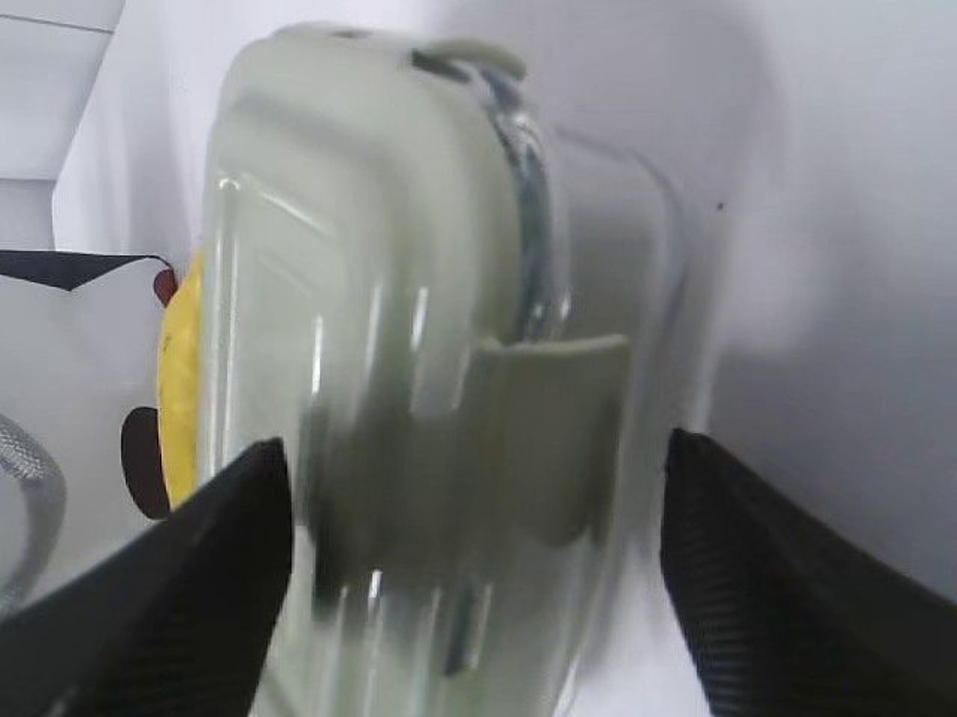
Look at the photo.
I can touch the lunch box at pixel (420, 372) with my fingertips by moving 0.3 inches left, 1.0 inches up and 0.3 inches back.
